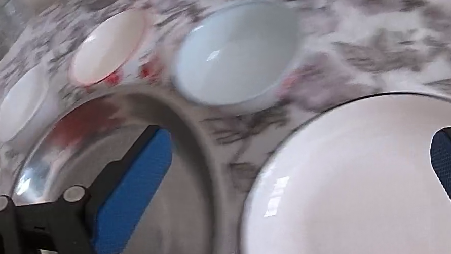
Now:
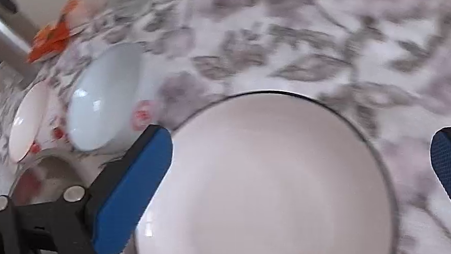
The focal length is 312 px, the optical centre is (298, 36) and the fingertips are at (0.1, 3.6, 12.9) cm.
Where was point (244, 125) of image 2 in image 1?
[403, 124]
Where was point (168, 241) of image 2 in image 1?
[280, 229]
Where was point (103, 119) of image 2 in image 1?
[221, 74]
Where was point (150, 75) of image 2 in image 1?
[303, 45]
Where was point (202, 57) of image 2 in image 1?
[349, 45]
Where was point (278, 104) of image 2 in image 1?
[445, 112]
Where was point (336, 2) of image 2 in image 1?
out of view
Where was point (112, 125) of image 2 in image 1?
[243, 85]
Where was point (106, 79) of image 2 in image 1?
[229, 32]
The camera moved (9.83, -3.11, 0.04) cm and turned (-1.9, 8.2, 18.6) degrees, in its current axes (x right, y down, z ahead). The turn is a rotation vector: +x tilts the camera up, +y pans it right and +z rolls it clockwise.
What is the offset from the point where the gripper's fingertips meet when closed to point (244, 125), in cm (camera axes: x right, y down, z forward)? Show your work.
Same point in image 1: (403, 124)
Lens distortion: too large to triangulate
Depth ~ 21.5 cm
Right of the camera ~ -3.9 cm
Down from the camera ~ 6.4 cm
Offset = (right, down, depth) - fingertips = (-3.9, 6.4, 21.5) - (0.1, 3.6, 12.9) = (-4.0, 2.8, 8.6) cm
Between the fingers? no
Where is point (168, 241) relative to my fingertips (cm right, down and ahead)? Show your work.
Same point in image 1: (280, 229)
Lens distortion: too large to triangulate
Depth ~ 17.9 cm
Right of the camera ~ -9.6 cm
Down from the camera ~ 15.1 cm
Offset = (right, down, depth) - fingertips = (-9.6, 15.1, 17.9) - (0.1, 3.6, 12.9) = (-9.7, 11.5, 5.0) cm
Between the fingers? no
